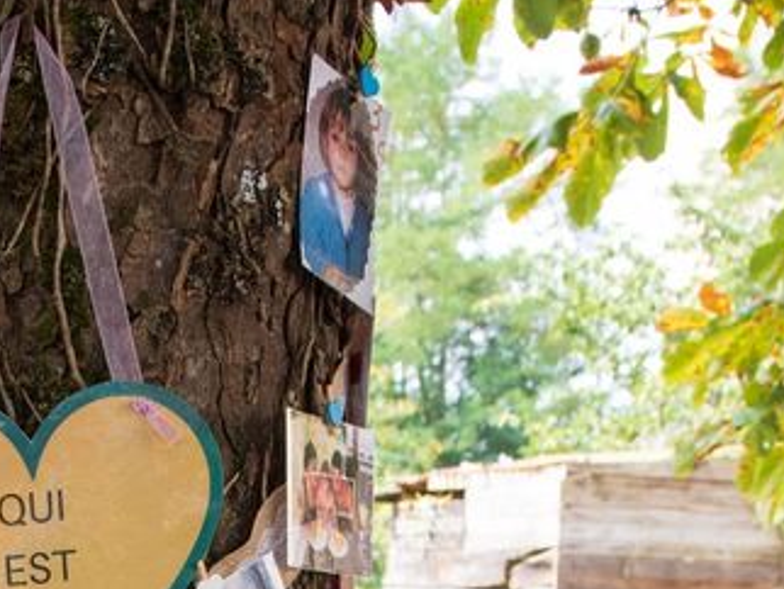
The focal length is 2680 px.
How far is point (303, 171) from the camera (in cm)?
184.4
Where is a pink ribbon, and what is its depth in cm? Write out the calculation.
Pixel: (76, 208)
Edges: (13, 18), (115, 378)
Apparent size = sqrt((115 - 13)^2 + (378 - 18)^2) = 374 px
Real size: about 24.6 cm
Distance = focal length * real size / apparent size = 2680 * 24.6 / 374 = 176.3 cm
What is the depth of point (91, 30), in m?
1.772
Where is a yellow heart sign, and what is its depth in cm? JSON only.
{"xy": [28, 529], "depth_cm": 173.0}
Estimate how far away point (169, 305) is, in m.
1.775
